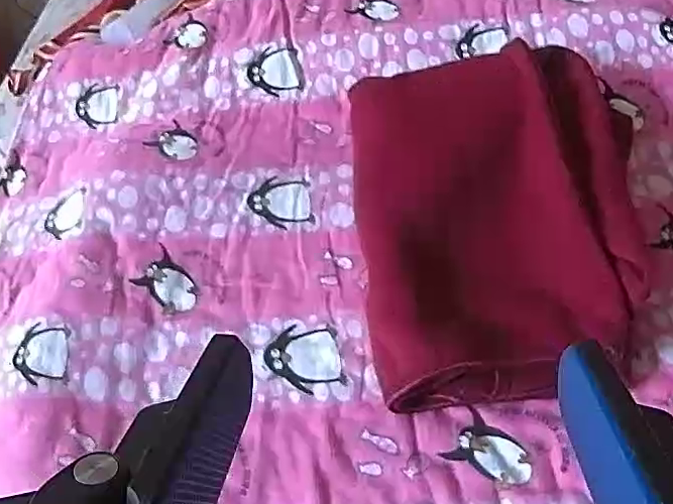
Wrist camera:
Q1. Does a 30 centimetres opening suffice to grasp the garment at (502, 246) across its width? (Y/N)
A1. Y

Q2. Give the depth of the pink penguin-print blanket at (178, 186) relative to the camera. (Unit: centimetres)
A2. I'd say 48.2 centimetres.

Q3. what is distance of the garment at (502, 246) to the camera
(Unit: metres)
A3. About 0.394 metres from the camera.

